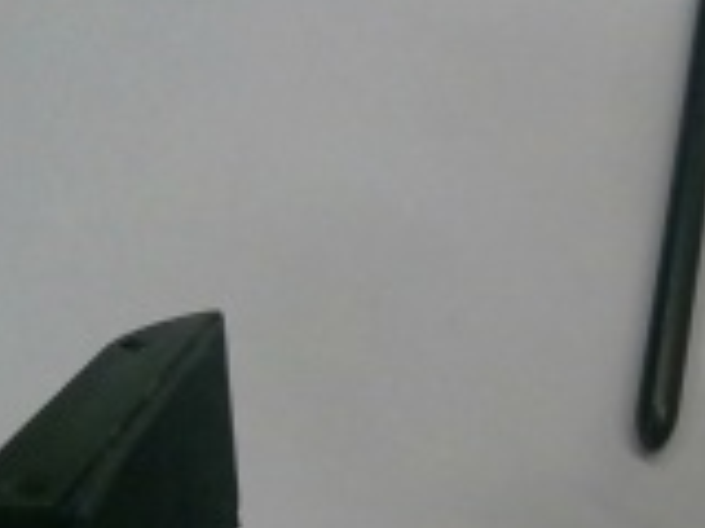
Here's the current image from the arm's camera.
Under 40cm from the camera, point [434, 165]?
Yep.
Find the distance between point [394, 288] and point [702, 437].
6.4cm.
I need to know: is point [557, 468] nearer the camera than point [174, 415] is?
Nope.
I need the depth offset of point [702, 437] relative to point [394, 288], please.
-2.7cm.
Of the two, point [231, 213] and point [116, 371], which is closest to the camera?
Point [116, 371].
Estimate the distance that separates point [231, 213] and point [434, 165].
4.3cm.
